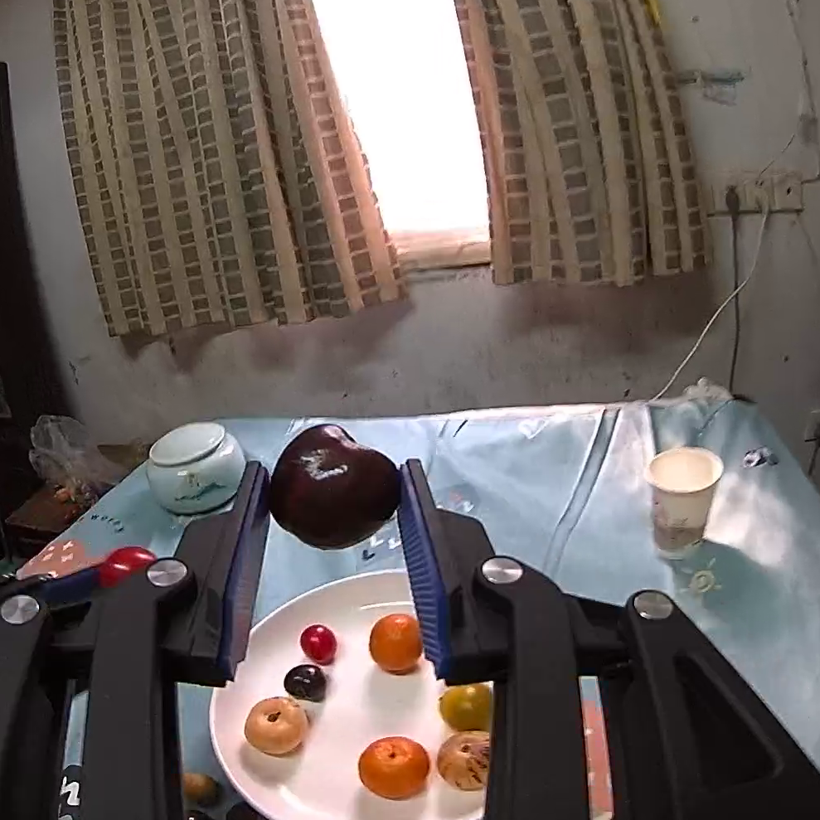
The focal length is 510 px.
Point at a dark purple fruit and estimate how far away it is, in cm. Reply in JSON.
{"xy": [334, 498], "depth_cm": 11.4}
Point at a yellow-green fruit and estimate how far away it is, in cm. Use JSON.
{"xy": [464, 703], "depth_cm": 26.7}
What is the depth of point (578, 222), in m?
0.846
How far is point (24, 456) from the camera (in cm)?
150.9
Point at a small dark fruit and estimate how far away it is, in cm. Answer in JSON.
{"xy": [303, 682], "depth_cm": 32.1}
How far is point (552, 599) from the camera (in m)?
0.067
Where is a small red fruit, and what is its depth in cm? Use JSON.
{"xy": [317, 642], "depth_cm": 35.8}
